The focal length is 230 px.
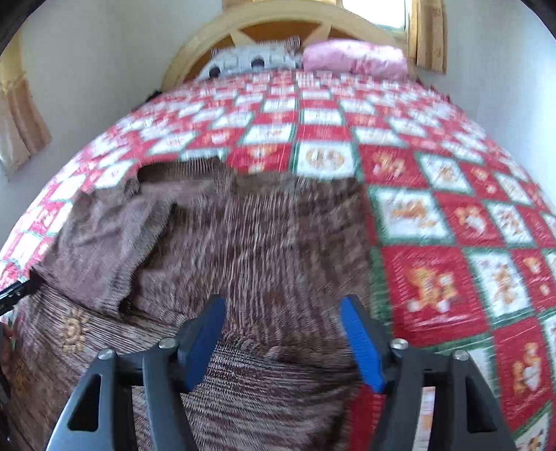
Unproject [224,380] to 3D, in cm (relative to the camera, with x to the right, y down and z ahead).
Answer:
(-3.3, 9.2, 10.9)

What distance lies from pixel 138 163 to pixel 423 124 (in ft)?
1.995

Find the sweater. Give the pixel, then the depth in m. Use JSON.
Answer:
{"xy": [250, 236], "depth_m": 0.187}

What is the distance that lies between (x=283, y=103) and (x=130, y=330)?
55.3cm

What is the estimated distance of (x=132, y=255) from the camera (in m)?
0.177

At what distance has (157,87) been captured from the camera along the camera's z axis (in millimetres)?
1410

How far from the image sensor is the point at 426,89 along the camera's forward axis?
0.825m

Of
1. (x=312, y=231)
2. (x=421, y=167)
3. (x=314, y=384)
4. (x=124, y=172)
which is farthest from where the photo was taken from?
(x=124, y=172)

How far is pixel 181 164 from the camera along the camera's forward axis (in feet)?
0.949

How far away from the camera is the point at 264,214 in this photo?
0.204m

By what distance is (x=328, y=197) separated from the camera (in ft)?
0.674

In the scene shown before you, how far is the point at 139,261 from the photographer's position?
171 millimetres

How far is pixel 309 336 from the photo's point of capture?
0.121 meters

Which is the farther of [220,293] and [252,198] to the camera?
[252,198]

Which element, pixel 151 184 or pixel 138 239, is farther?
pixel 151 184

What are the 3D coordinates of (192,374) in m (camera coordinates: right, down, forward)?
(-0.030, 0.050, 0.061)

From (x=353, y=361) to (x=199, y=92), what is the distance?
39.88 inches

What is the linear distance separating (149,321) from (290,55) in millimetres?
1386
